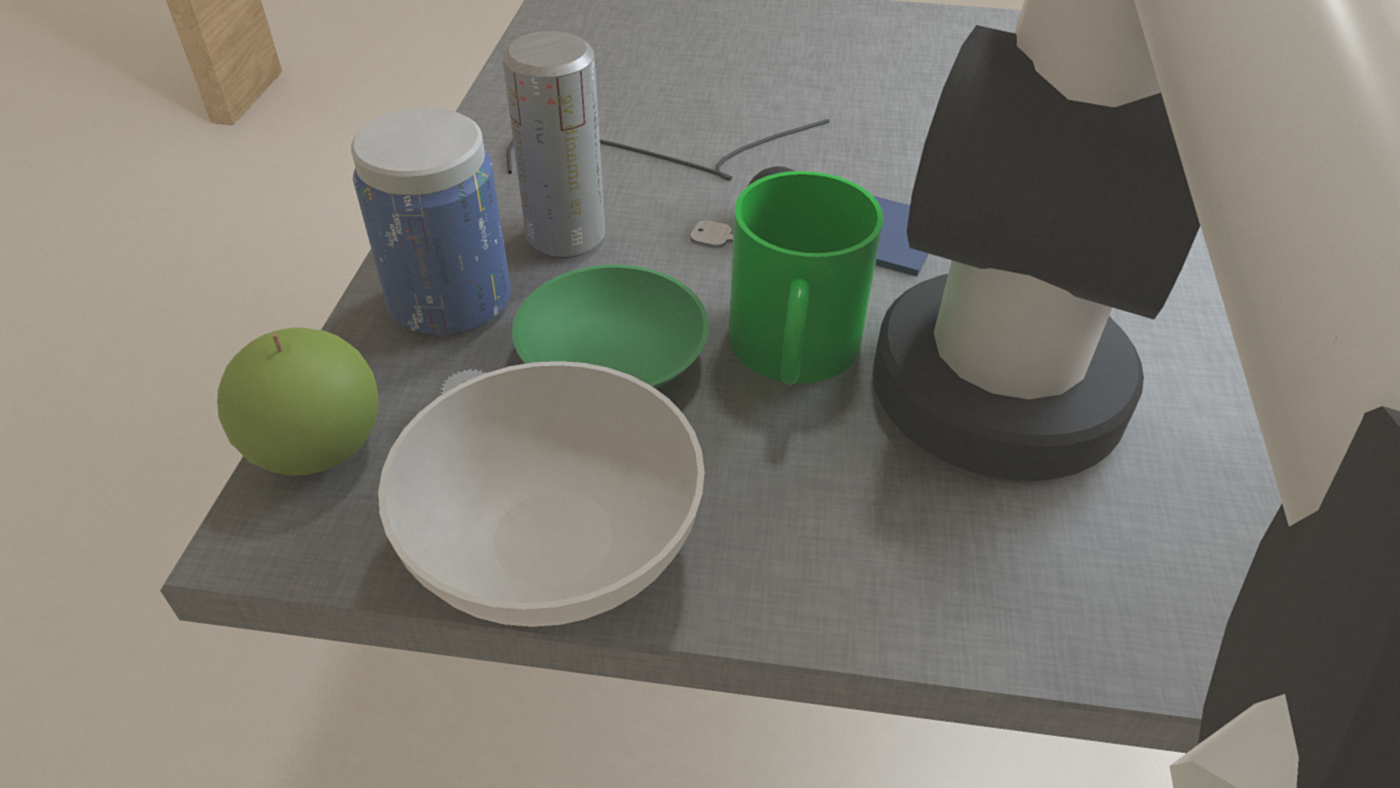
Prompt: What's the camera's distance to the bowl at pixel <542, 492>? Tell me briefly.
Response: Estimated at 506 millimetres.

Prompt: What's the camera depth reading for the can at pixel <556, 141>? Tell me briefly.
Response: About 586 millimetres.

Prompt: how far away is pixel <1189, 393> from the camera in this shot
Answer in a sentence.
Response: The depth is 572 millimetres.

